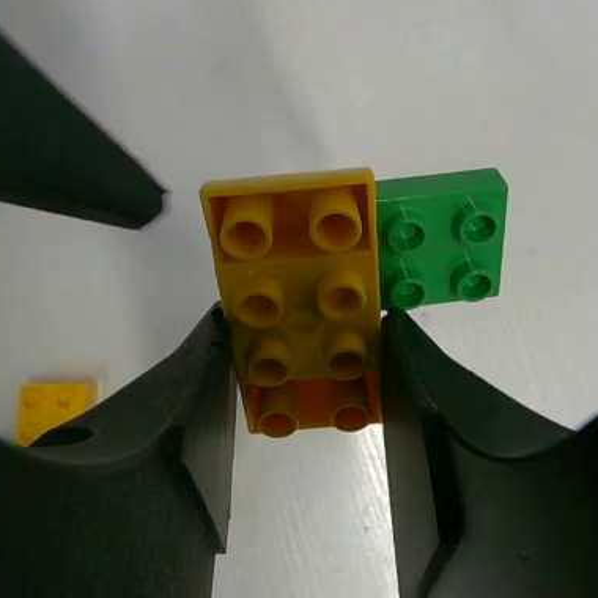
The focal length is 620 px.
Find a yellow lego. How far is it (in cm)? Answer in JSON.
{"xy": [291, 236], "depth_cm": 11.9}
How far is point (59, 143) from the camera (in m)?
0.134
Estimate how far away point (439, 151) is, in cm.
33.7
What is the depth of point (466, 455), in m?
0.064
